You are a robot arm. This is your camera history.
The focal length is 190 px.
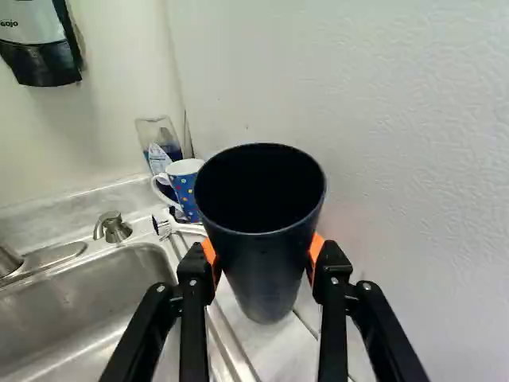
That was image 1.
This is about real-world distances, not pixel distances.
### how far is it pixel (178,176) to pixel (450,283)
Taking depth into account, pixel (178,176) and pixel (450,283) are 420 millimeters apart.

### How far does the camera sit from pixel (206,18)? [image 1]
The distance between the lens and pixel (206,18) is 259 millimeters.

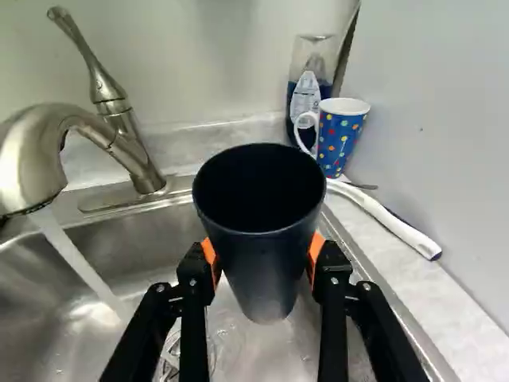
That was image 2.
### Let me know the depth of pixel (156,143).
From where the picture was taken, pixel (156,143) is about 404 millimeters away.

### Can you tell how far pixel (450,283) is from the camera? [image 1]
The estimated depth of pixel (450,283) from the camera is 120 millimeters.

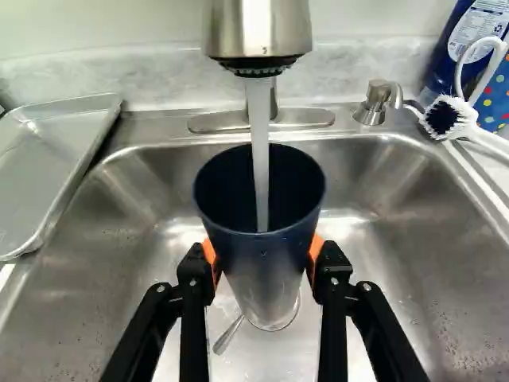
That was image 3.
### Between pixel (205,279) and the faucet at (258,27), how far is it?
Going straight from the faucet at (258,27) to pixel (205,279) covers 137 millimeters.

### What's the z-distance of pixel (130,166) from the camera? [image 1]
Measured from the camera, pixel (130,166) is 494 millimeters away.

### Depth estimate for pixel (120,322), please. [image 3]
The range from the camera to pixel (120,322) is 306 millimeters.

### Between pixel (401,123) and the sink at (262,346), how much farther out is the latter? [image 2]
The camera's distance to the sink at (262,346) is greater than its distance to pixel (401,123) by 77 millimeters.

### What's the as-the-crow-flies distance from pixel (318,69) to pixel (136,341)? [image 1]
Measured point to point, pixel (318,69) and pixel (136,341) are 211 millimeters apart.

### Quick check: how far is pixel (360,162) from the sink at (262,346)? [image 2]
Measured point to point, pixel (360,162) and the sink at (262,346) are 415 millimeters apart.

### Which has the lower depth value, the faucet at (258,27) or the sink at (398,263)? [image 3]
Of the two, the faucet at (258,27) and the sink at (398,263), the one nearest the camera is the faucet.

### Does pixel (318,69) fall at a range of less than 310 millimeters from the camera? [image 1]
Yes

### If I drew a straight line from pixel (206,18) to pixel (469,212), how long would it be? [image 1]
The 3D distance between pixel (206,18) and pixel (469,212) comes to 359 millimeters.

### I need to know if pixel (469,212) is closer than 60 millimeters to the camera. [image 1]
No

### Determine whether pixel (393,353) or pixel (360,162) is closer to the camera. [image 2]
Looking at pixel (393,353) and pixel (360,162), what sits nearer the lens is pixel (393,353).

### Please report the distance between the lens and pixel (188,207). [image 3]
Measured from the camera, pixel (188,207) is 411 millimeters away.

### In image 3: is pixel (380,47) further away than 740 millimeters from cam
No

